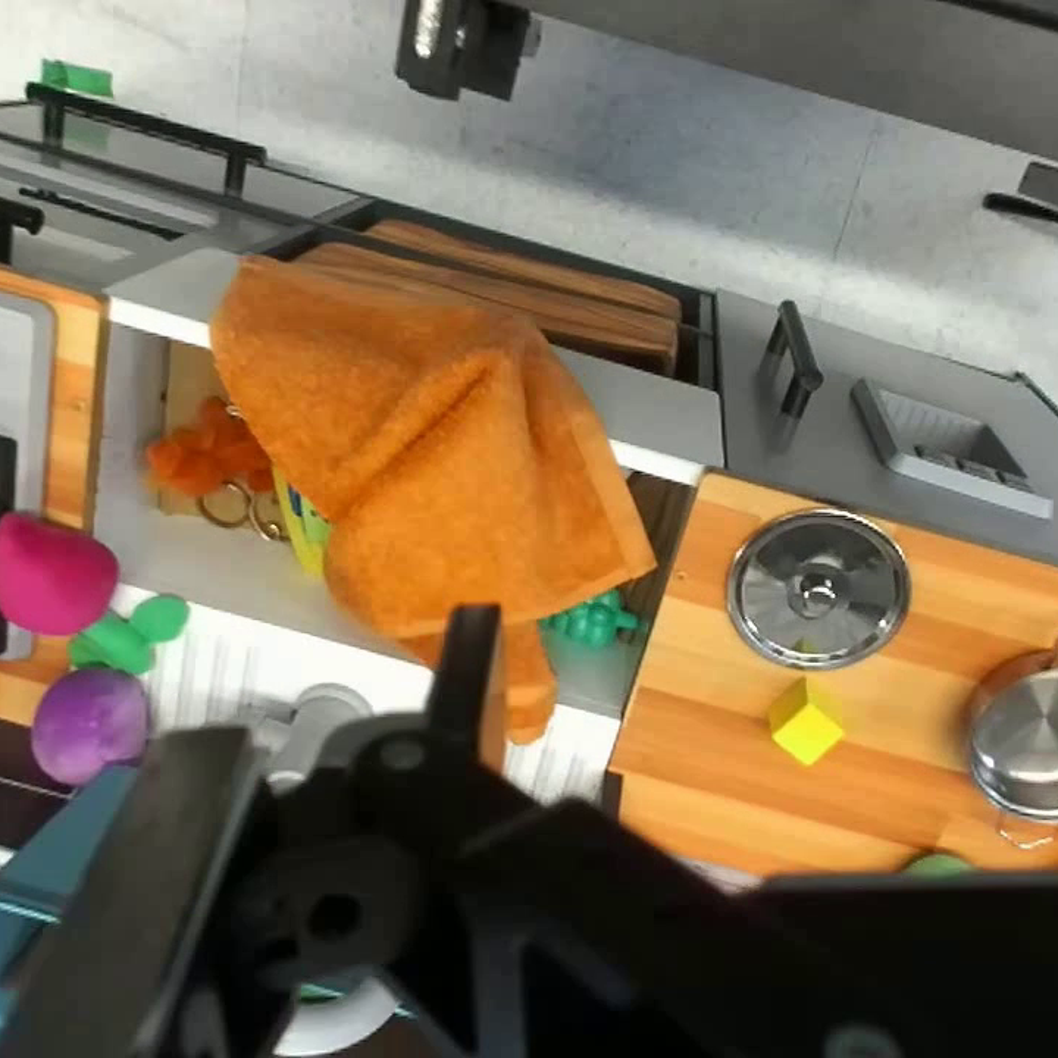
Question: Would a person carrying the orange towel near [412, 401] over to the silver lid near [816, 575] have to move it toward the right or the left side of the photo?
Answer: Right.

Question: To head to the orange towel near [412, 401], should the yellow-green block near [803, 725] move down or up in the image?
Answer: Up.

Question: Is the silver lid over 200 millimeters across?
Answer: No.

Question: For the yellow-green block near [803, 725] to reach the location of the silver lid near [816, 575], what distances along the camera's left/right, up/down and forward/back are needed? (Unit: mm)
Answer: Right by 5 millimeters, up by 84 millimeters, back by 14 millimeters.

